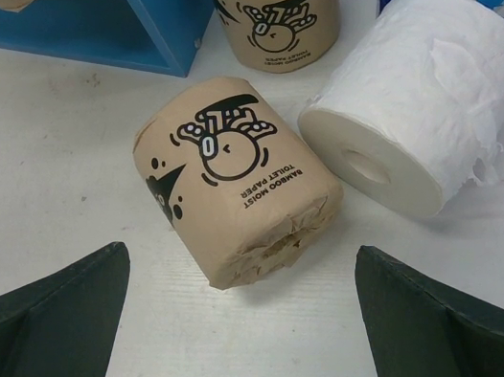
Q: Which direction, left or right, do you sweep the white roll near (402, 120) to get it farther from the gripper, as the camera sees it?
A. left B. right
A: B
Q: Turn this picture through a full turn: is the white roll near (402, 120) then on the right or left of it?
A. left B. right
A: B
